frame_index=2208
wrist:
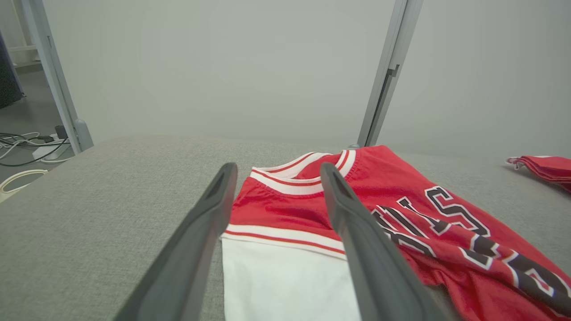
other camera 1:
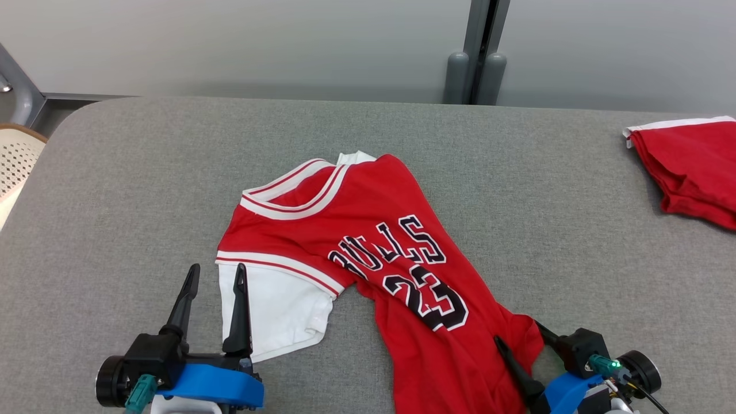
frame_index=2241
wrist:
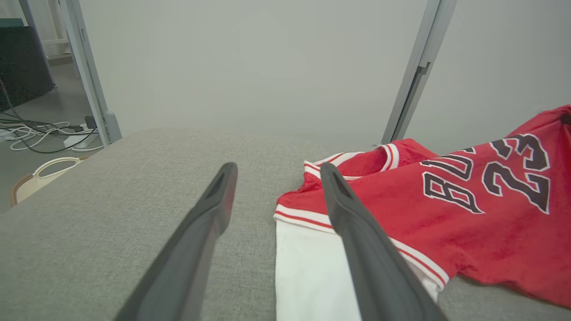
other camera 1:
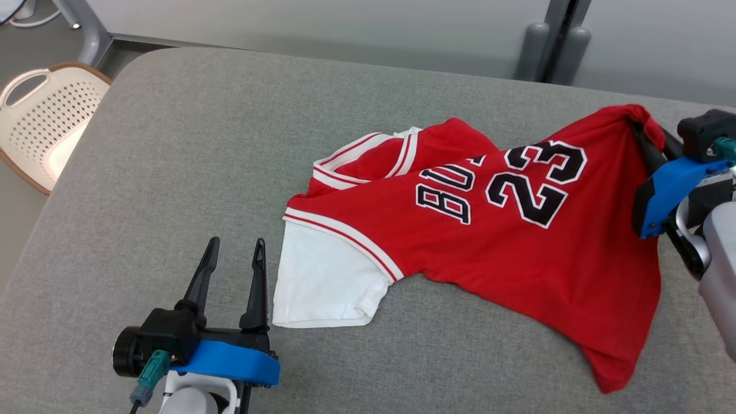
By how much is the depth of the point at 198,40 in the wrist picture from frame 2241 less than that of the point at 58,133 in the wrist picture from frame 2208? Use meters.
0.401 m

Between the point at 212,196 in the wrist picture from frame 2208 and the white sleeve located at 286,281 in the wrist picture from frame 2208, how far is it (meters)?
0.136 m

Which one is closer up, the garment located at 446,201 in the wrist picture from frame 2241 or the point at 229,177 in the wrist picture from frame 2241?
The point at 229,177 in the wrist picture from frame 2241

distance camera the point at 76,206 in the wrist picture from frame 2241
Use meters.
0.240 m

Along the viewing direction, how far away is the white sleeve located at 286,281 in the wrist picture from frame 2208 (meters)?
0.181 m

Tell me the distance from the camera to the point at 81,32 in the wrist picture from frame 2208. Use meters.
0.596 m

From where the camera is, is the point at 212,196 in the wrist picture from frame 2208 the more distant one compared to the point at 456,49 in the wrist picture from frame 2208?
No

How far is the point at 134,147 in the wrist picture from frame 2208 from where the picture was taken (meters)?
0.385 m

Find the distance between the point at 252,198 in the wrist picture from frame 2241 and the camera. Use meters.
0.262 m

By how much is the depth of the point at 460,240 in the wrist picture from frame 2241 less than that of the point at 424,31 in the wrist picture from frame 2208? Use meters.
0.361 m

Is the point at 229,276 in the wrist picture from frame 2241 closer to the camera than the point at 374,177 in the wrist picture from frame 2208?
Yes

